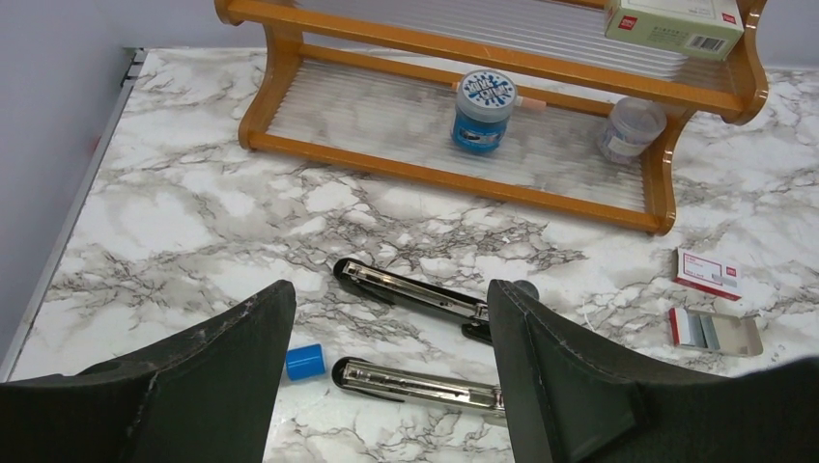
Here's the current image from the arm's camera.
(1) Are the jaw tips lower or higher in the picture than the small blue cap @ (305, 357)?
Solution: higher
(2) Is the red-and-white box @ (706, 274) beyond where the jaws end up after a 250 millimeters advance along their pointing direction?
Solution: no
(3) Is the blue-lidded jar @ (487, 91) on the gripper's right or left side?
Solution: right
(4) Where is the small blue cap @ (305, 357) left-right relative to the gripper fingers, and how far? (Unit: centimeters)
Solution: left by 8.5 centimeters
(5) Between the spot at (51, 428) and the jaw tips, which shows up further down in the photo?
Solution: the spot at (51, 428)
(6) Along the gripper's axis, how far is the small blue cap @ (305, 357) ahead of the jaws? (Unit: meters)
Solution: 0.071 meters
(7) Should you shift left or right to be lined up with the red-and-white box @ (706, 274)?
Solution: right
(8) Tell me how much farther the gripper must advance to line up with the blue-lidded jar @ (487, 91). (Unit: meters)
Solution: 0.335 meters
